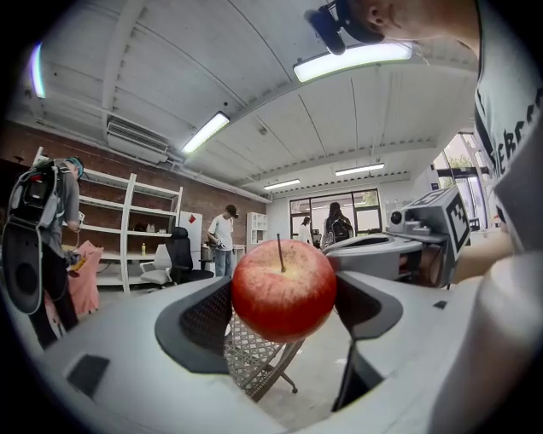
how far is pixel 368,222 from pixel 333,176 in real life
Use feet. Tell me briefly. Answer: Estimated: 6.5 ft.
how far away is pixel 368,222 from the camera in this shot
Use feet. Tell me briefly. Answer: The depth is 11.8 ft.
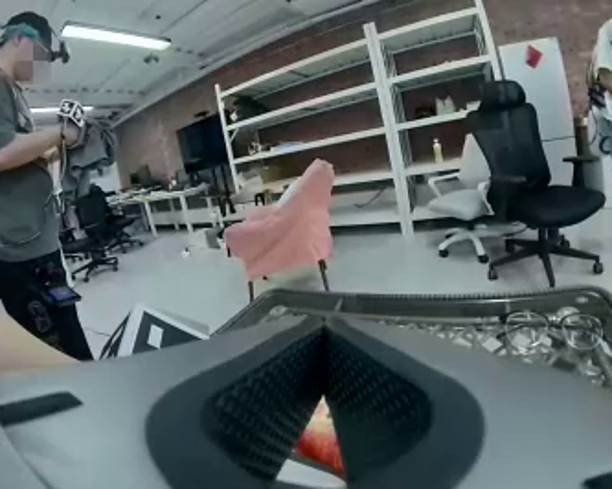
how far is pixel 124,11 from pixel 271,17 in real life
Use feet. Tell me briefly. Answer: Estimated: 5.3 ft.
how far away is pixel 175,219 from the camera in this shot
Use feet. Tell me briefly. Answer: The depth is 14.9 ft.
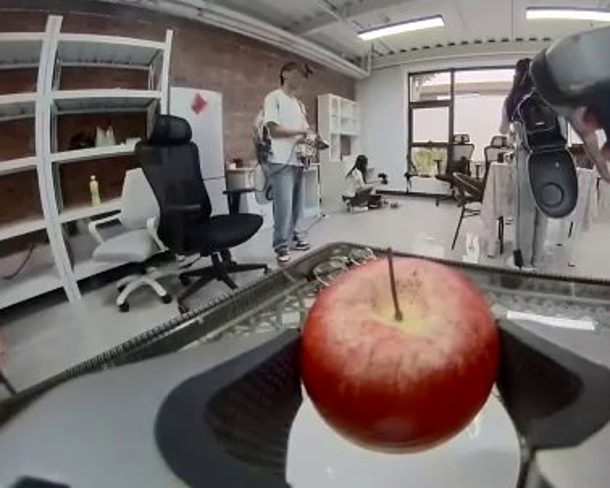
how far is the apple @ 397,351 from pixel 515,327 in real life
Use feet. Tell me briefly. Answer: Estimated: 0.2 ft.
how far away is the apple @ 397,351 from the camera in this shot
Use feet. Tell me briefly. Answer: The depth is 0.3 ft.
